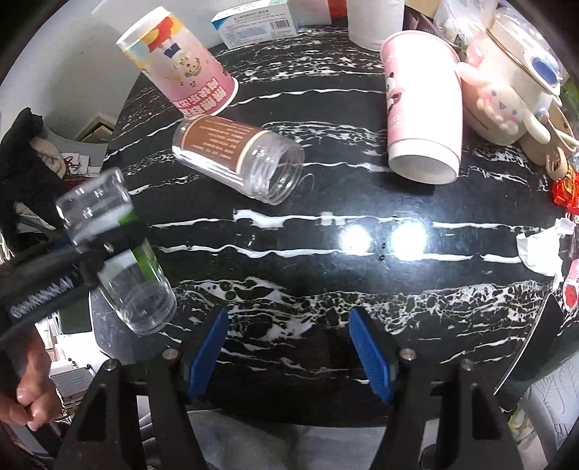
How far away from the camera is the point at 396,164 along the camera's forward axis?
0.515ft

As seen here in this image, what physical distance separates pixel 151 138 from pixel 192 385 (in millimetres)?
355

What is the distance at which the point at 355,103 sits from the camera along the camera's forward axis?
19.8cm

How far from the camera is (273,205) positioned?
21.0 cm

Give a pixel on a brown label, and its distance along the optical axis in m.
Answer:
(235, 159), 0.157 m

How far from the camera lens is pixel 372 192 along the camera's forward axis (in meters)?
0.188

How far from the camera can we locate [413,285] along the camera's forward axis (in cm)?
17.3

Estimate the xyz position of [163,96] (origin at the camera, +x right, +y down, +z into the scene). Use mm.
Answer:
(-224, -275, 281)

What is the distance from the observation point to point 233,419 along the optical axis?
19.6cm

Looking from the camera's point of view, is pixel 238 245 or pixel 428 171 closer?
pixel 428 171

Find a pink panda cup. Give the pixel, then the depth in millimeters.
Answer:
(423, 115), 120 millimeters

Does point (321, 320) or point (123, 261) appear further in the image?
point (321, 320)

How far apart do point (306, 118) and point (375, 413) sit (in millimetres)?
318

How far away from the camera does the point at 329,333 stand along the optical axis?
0.187 metres

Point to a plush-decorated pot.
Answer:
[513, 72]

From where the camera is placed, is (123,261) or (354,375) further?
(354,375)

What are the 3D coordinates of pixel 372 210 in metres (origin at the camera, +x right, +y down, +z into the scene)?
(0.076, -0.035, 0.187)

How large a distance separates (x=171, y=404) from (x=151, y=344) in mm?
250

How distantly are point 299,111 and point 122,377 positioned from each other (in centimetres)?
26.7

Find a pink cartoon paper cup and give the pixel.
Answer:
[180, 65]

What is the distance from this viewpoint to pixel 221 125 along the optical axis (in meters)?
0.165
